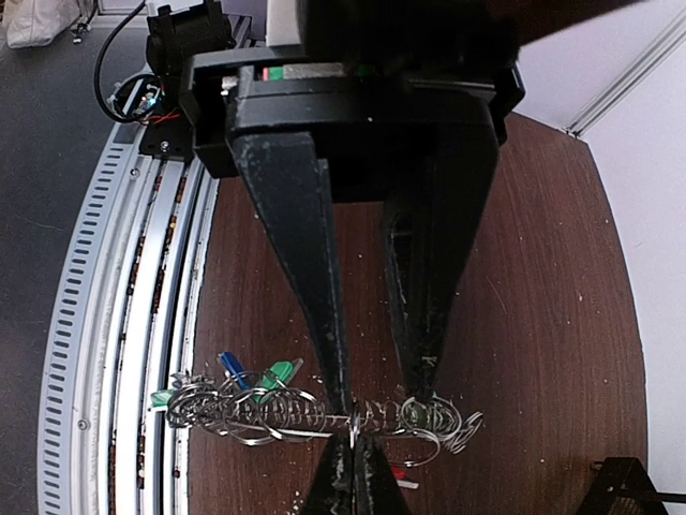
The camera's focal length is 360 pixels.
> the spot at pixel 65,289 or the spot at pixel 647,109 nearer to camera
The spot at pixel 65,289.
> What's the camera's distance to the spot at pixel 280,472? I need it in mm.
295 millimeters.
> What's the camera depth reading for the spot at pixel 297,143? I need it in mm.
81 millimeters.
> The spot at pixel 579,76 is how far from the camera? I need it in mm.
570 millimeters.
> How long would a straight line from the spot at pixel 280,472 to the spot at pixel 526,155 be? I need it in mm.
594 millimeters.
> Tell me which of the spot at pixel 272,324 and the spot at pixel 526,155 is more distant from the lens.
The spot at pixel 526,155.
